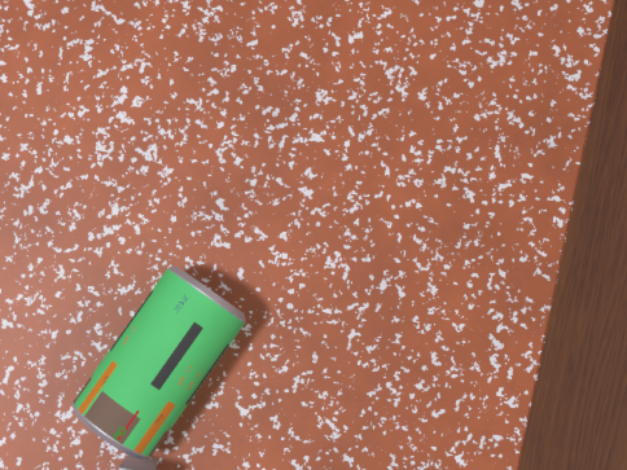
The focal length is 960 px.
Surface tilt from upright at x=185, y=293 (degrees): 71°
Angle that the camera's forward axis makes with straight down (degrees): 6°
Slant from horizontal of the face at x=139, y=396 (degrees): 7°
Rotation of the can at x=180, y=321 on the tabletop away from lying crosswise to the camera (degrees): 55°
